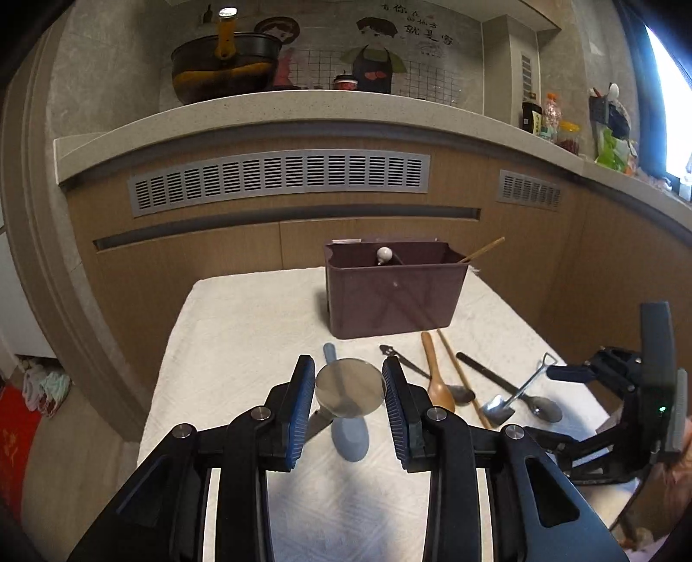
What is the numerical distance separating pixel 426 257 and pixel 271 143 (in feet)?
1.05

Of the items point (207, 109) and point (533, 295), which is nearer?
point (207, 109)

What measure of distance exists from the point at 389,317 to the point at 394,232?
247 mm

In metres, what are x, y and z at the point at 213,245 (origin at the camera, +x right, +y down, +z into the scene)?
(-0.256, -0.089, 0.460)

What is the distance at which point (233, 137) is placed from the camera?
0.37 m

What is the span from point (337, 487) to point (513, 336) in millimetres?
329

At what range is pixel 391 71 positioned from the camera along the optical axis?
0.77 metres

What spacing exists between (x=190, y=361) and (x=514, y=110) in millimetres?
1288

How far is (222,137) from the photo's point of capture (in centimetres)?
36.3

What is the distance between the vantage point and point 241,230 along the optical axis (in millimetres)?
460

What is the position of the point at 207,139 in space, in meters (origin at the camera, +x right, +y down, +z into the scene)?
(-0.240, -0.263, 0.357)

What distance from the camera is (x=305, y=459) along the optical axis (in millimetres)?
203

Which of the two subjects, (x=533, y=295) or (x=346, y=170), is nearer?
(x=346, y=170)

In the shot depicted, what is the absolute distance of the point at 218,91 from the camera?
44.5cm

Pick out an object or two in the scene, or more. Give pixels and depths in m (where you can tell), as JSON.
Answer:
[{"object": "white-towelled worktop", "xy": [242, 329], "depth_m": 0.352}, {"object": "maroon plastic utensil box", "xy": [396, 290], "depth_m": 0.318}, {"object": "dark-handled metal spoon", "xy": [350, 386]}]

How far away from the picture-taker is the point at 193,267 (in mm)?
471

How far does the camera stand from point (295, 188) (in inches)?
17.35

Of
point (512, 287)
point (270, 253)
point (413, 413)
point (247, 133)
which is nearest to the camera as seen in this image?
point (413, 413)
